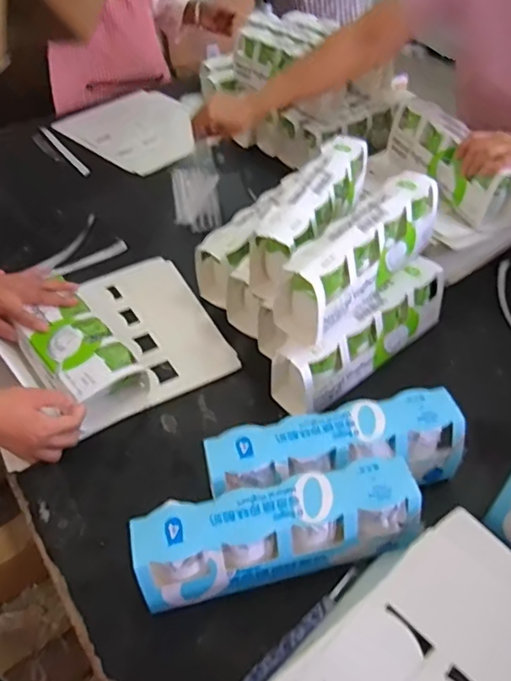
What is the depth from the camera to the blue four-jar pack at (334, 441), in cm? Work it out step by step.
Edge pixels: (209, 477), (466, 426)
True size parallel to the image plane ≈ 28.6 cm
Size in the image = √((466 - 209)² + (477 - 426)²) = 262 px
Focal length ≈ 550 px
Depth = focal length · true size / size in the image = 550 · 28.6 / 262 = 60.0 cm
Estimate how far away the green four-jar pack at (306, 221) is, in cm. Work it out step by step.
Edge pixels: (366, 143), (249, 280)
True size parallel to the image plane ≈ 24.4 cm
Size in the image = √((366 - 249)² + (280 - 143)²) = 180 px
Depth = focal length · true size / size in the image = 550 · 24.4 / 180 = 74.6 cm
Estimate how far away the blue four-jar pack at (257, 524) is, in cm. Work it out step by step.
Edge pixels: (132, 565), (420, 493)
True size parallel to the image plane ≈ 29.5 cm
Size in the image = √((420 - 132)² + (565 - 493)²) = 297 px
Depth = focal length · true size / size in the image = 550 · 29.5 / 297 = 54.6 cm
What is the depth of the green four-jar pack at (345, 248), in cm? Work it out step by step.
Edge pixels: (275, 323), (437, 186)
True size parallel to the image plane ≈ 27.1 cm
Size in the image = √((437 - 275)² + (323 - 186)²) = 212 px
Depth = focal length · true size / size in the image = 550 · 27.1 / 212 = 70.3 cm
